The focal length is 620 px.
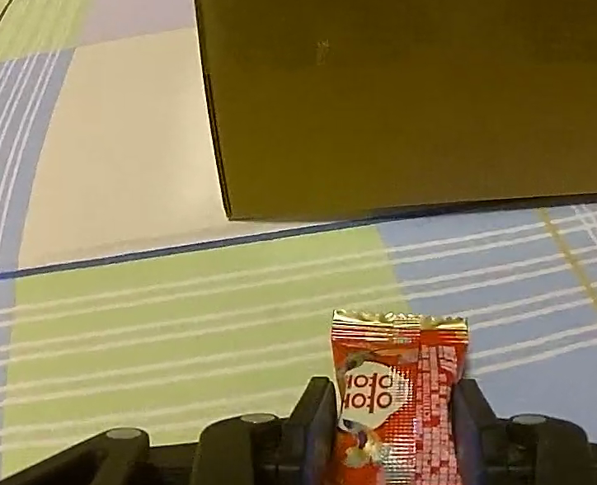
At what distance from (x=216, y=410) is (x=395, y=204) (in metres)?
0.104

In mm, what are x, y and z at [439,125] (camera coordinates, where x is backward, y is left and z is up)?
(-207, -48, 41)

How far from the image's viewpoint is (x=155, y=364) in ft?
0.649

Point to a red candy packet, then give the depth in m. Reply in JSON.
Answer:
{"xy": [397, 413], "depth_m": 0.150}

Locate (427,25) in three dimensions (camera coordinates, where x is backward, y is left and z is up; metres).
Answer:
(-0.176, -0.038, 0.066)

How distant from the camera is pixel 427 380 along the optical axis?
15.7 cm

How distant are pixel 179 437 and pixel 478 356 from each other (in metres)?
0.100

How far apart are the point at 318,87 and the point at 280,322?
0.079 meters

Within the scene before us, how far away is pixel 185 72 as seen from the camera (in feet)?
1.027

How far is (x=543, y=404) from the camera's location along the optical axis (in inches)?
7.12

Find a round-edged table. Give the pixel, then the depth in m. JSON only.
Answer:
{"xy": [1, 182], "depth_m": 0.261}

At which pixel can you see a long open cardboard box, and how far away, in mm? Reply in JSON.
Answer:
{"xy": [537, 50], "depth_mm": 184}

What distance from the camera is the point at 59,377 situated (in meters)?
0.195

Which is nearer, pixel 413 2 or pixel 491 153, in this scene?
pixel 413 2

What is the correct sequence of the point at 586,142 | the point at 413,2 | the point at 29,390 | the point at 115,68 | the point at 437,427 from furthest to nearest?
the point at 115,68 > the point at 586,142 > the point at 29,390 > the point at 413,2 > the point at 437,427

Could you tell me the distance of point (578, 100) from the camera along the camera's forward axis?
20.0cm

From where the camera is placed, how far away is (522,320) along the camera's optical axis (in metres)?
0.205

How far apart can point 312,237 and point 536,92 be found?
9.8 cm

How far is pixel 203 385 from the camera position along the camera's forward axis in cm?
19.3

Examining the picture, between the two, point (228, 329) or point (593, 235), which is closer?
point (228, 329)
